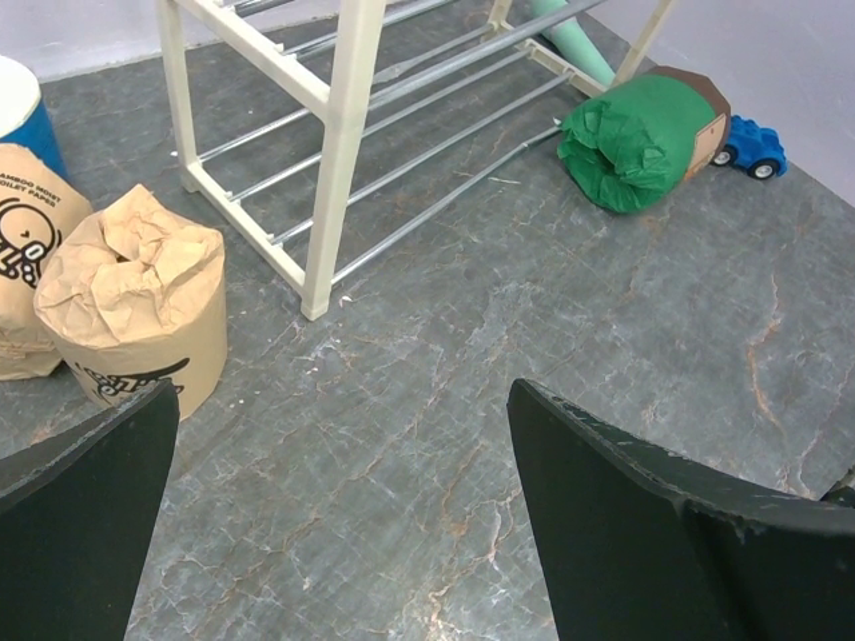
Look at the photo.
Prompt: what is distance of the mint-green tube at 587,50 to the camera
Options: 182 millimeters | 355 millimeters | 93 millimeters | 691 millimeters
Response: 691 millimeters

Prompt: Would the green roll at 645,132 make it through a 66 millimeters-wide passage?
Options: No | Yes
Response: No

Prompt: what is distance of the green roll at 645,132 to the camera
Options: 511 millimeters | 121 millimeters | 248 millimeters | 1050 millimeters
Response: 511 millimeters

